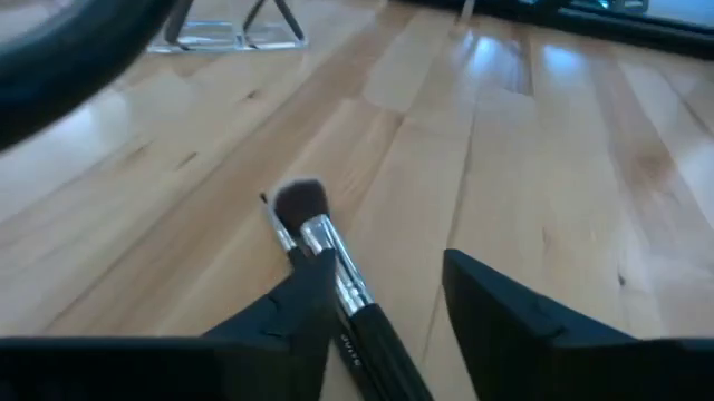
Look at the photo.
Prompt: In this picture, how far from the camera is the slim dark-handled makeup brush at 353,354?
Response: 116mm

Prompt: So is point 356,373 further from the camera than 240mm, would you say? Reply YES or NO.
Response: NO

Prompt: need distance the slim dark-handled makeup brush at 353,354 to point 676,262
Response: 162mm

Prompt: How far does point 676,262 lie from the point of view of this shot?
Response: 169mm

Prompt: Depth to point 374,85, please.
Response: 272mm

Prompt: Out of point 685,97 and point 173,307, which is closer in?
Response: point 173,307

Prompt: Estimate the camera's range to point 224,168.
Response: 185mm

